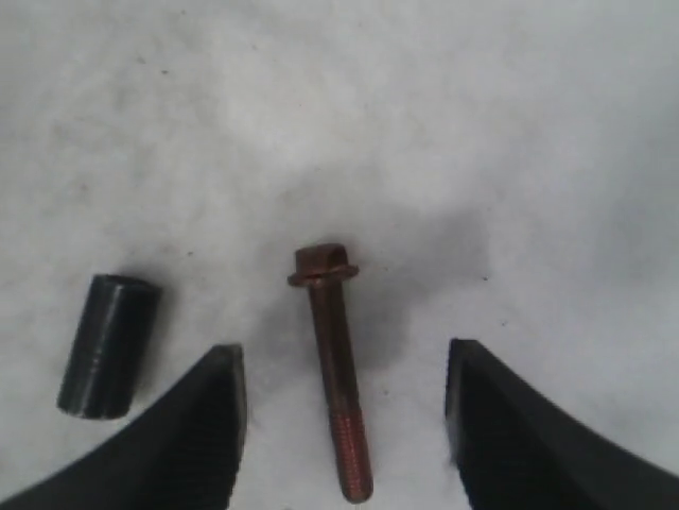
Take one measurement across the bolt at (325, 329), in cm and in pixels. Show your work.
Real size ≈ 6.1 cm
Edge pixels: (320, 245), (335, 458)
Size in the image = sqrt((335 - 320)^2 + (458 - 245)^2) = 214 px
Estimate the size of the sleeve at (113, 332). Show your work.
Real size ≈ 3.6 cm
Edge pixels: (89, 419), (130, 277)
Size in the image = sqrt((130 - 89)^2 + (419 - 277)^2) = 148 px
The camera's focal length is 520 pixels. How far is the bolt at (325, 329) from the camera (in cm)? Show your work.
Distance = focal length * real size / size in the image = 520 * 6.1 / 214 = 14.8 cm
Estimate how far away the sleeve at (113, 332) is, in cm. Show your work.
Distance = focal length * real size / size in the image = 520 * 3.6 / 148 = 12.6 cm
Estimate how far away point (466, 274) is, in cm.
16.4
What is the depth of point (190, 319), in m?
0.149
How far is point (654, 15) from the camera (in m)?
0.179
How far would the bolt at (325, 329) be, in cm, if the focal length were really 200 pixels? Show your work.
Distance = focal length * real size / size in the image = 200 * 6.1 / 214 = 5.7 cm
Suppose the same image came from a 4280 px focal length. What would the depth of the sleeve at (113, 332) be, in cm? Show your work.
Distance = focal length * real size / size in the image = 4280 * 3.6 / 148 = 104.1 cm
